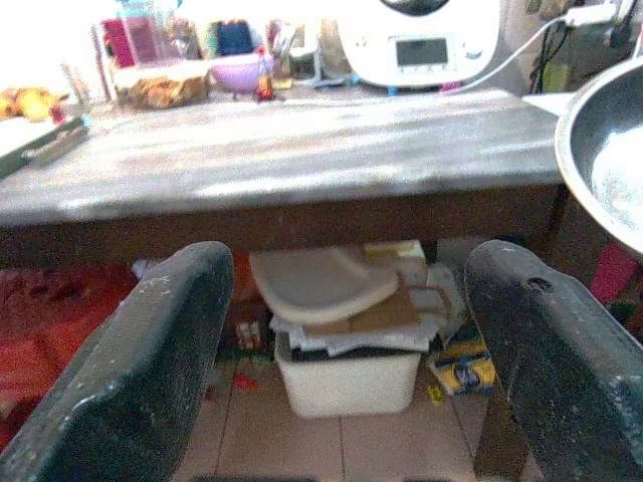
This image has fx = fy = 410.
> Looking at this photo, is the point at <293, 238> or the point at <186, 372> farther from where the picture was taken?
the point at <293, 238>
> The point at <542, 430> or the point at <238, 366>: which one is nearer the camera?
the point at <542, 430>
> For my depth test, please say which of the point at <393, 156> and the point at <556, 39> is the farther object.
the point at <556, 39>
